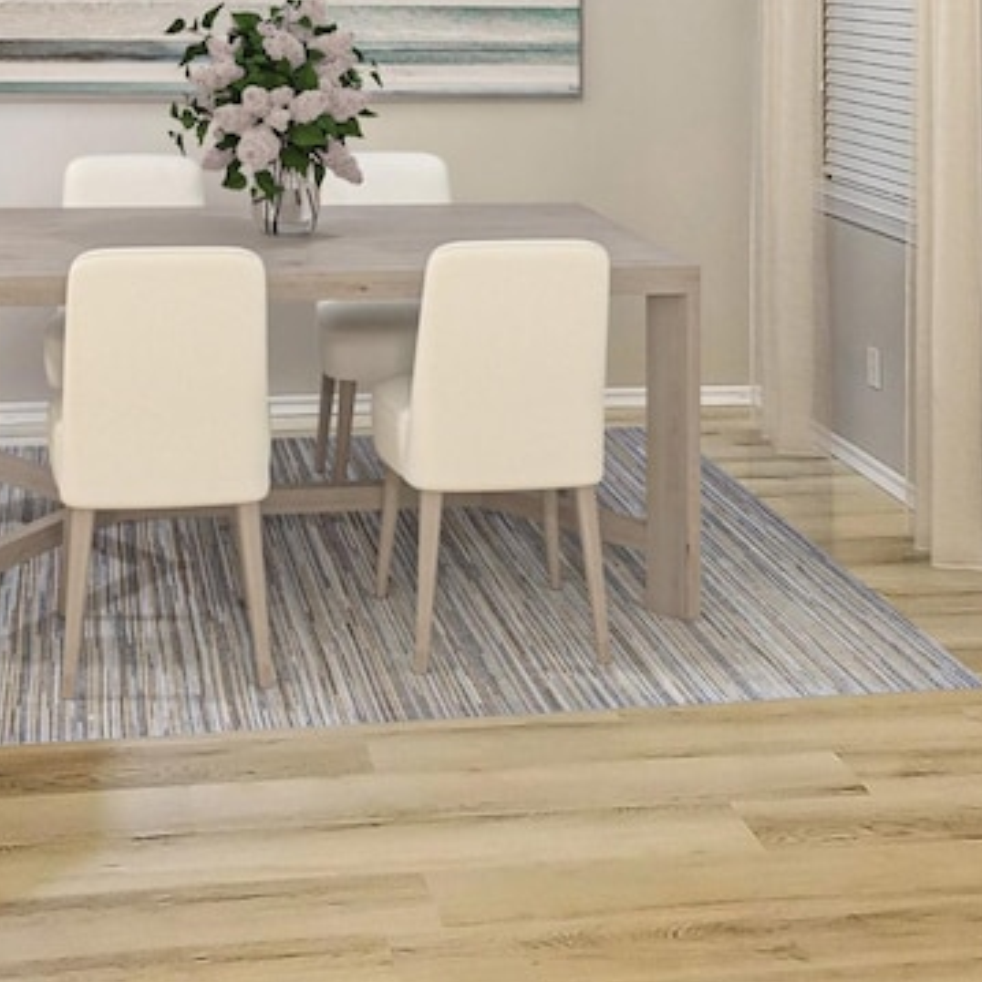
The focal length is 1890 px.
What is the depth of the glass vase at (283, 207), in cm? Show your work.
Opposite edges: (253, 203), (320, 203)
Real size ≈ 16.5 cm
Apparent size = 320 - 253 = 67 px
Depth = focal length · real size / apparent size = 1890 · 16.5 / 67 = 465.4 cm
